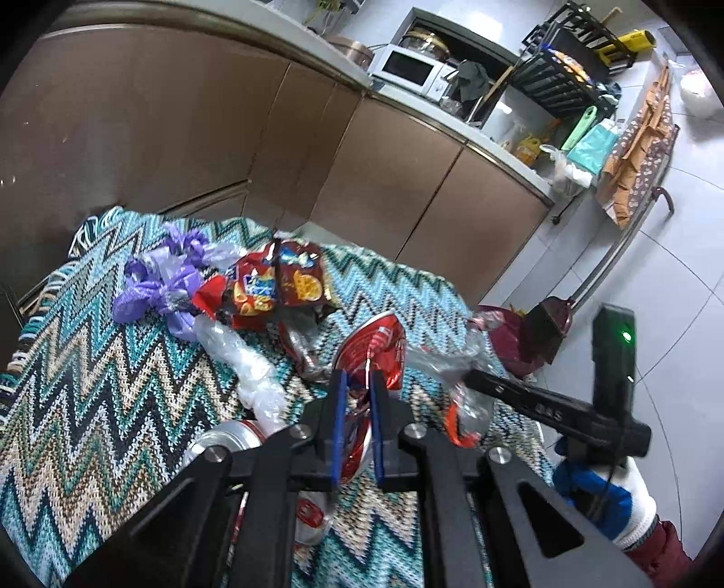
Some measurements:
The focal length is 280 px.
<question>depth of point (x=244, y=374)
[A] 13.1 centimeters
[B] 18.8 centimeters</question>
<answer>[B]</answer>
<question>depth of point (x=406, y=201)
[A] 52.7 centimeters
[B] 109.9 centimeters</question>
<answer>[B]</answer>
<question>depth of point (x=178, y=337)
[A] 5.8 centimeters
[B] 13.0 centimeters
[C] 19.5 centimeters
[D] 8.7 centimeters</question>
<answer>[C]</answer>
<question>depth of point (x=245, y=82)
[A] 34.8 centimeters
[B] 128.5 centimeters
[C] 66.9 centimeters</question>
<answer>[A]</answer>
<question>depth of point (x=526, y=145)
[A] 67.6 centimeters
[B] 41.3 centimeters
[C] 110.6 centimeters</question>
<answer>[C]</answer>
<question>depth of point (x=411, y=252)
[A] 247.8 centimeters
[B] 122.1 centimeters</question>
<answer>[B]</answer>
